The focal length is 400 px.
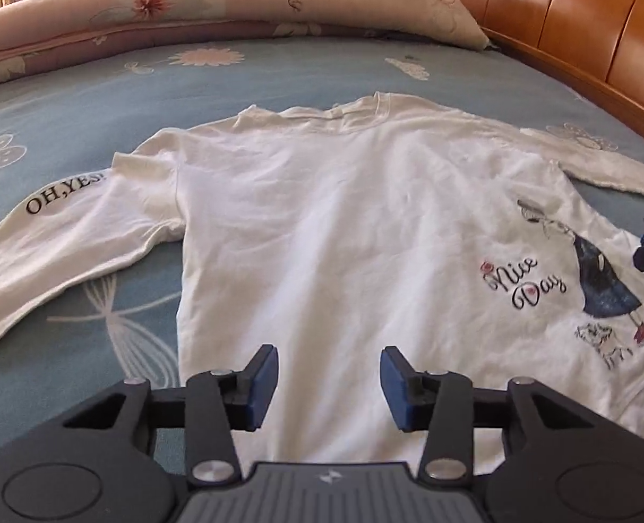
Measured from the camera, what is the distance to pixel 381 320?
0.807 feet

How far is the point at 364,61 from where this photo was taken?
0.703m

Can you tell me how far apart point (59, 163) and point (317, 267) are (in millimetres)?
319

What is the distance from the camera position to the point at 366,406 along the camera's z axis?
0.664ft

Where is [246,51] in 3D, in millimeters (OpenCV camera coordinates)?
(-155, -426, 715)

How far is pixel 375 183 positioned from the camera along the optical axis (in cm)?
36.6

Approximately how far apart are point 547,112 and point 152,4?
84.4 cm

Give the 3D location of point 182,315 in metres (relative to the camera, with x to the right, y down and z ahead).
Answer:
(-0.084, 0.033, 0.228)

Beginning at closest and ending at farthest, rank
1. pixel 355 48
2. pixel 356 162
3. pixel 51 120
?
pixel 356 162 → pixel 51 120 → pixel 355 48

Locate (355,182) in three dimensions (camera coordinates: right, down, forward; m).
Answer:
(0.031, -0.074, 0.365)

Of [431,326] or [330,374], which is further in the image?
[431,326]

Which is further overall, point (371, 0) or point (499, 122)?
point (371, 0)

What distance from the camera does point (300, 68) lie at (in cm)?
63.1

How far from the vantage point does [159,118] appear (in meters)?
0.444

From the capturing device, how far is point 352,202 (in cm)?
34.0

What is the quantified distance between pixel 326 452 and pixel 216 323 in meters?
0.100

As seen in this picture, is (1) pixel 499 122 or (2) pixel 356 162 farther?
(1) pixel 499 122

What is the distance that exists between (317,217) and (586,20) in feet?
3.322

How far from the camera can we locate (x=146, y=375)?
0.204 meters

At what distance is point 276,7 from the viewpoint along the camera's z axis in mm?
762

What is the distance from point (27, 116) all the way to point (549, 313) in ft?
2.350

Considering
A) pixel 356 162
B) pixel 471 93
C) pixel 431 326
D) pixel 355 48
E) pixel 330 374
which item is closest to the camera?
pixel 330 374

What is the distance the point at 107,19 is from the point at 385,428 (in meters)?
0.915
